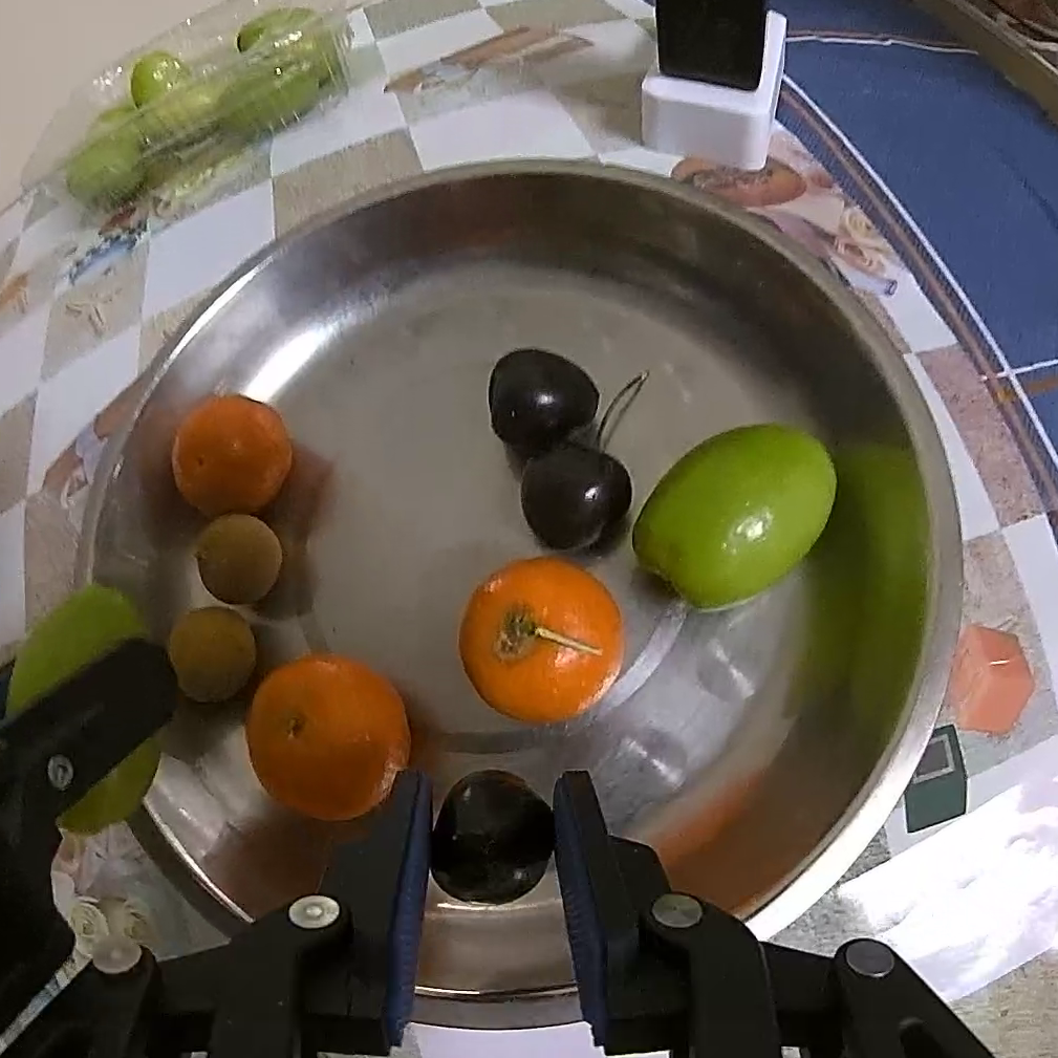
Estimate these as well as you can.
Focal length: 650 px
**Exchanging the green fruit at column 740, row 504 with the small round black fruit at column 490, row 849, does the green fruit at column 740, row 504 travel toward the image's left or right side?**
Left.

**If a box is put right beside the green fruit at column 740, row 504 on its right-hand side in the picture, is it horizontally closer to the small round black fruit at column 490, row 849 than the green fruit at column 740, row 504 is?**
No.

